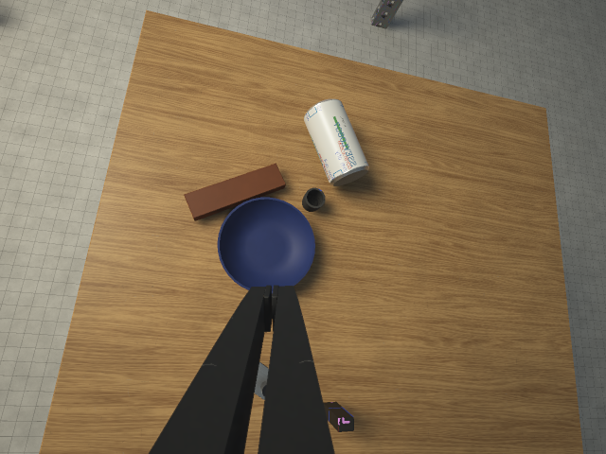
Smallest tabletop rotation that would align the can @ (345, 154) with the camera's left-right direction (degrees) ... 68
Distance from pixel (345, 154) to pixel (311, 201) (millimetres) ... 91
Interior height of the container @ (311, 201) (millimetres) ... 24
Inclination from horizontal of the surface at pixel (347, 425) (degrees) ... 0
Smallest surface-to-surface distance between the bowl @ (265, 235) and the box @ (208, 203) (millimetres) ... 11
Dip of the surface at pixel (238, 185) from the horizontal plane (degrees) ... 0
